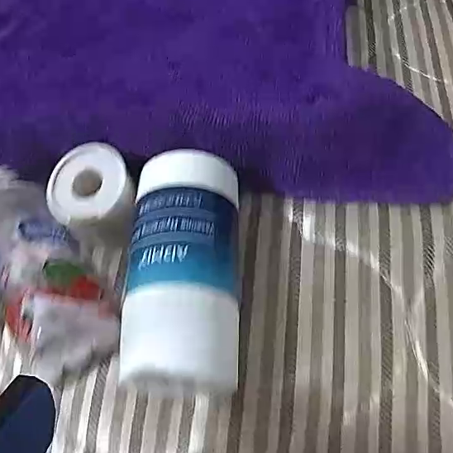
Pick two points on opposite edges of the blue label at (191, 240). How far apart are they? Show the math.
True size ≈ 3.2 cm
Opposite edges: (131, 238), (234, 243)
Size in pixels = sqrt((234 - 131)^2 + (243 - 238)^2) = 103 px
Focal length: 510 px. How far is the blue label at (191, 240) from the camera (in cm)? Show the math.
Distance from the camera = focal length * true size / size in pixels = 510 * 3.2 / 103 = 15.8 cm
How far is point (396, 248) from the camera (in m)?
0.180
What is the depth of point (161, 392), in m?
0.157
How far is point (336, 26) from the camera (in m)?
0.193
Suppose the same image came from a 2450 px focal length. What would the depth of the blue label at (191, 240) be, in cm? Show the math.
Distance from the camera = focal length * true size / size in pixels = 2450 * 3.2 / 103 = 76.1 cm
